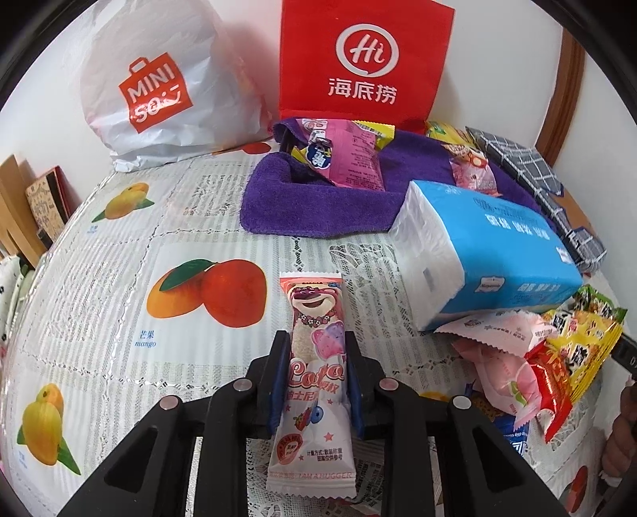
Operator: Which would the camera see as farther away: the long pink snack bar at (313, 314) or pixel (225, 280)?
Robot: pixel (225, 280)
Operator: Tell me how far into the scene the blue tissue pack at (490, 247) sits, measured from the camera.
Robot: 10.5 centimeters
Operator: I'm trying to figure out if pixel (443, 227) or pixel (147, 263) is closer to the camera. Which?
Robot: pixel (443, 227)
